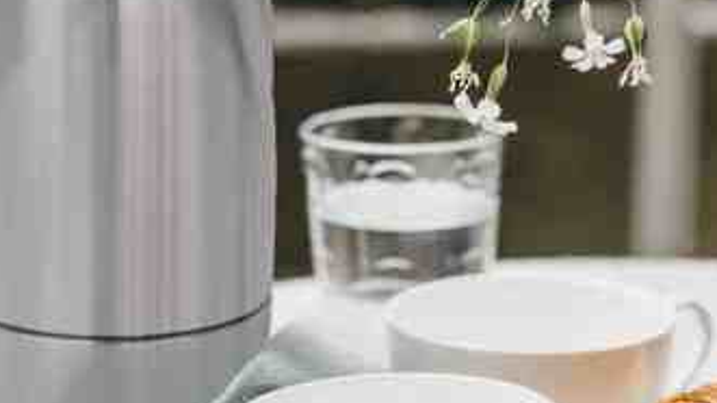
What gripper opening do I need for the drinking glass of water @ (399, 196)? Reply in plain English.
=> I'd say 0.08 m.
